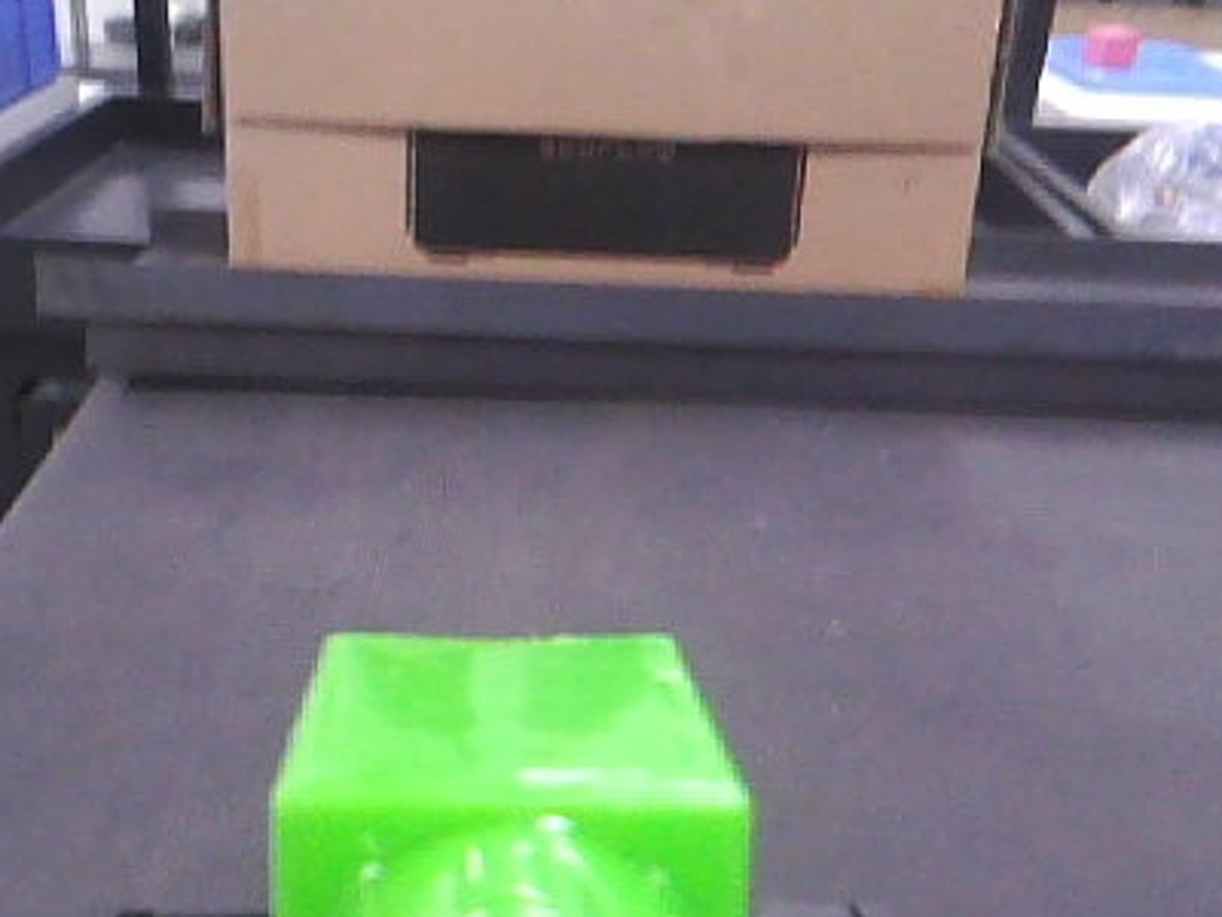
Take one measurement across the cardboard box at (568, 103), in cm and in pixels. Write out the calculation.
True size ≈ 45.2 cm
Endpoints: (224, 103), (991, 103)
Size in pixels = 991 − 224 = 767 px
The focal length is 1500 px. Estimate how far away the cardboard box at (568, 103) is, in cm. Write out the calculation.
Distance from the camera = focal length × true size ÷ size in pixels = 1500 × 45.2 ÷ 767 = 88.4 cm
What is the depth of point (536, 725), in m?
0.11
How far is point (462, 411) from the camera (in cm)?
94.2
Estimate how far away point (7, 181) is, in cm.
150.8
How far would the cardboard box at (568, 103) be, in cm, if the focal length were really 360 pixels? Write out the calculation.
Distance from the camera = focal length × true size ÷ size in pixels = 360 × 45.2 ÷ 767 = 21.2 cm
